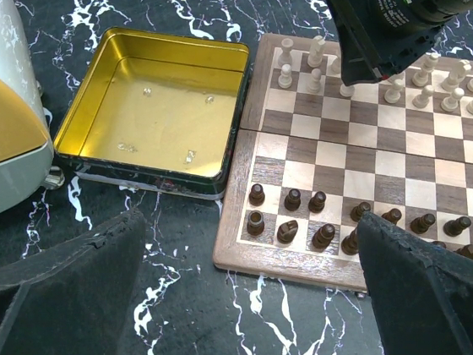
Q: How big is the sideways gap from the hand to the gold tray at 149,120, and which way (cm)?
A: left 12.0
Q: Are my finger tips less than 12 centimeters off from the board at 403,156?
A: no
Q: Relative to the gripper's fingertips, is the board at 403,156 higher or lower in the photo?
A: higher
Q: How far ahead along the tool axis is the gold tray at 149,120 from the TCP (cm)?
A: 23.6
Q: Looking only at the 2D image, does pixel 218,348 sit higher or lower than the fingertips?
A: lower
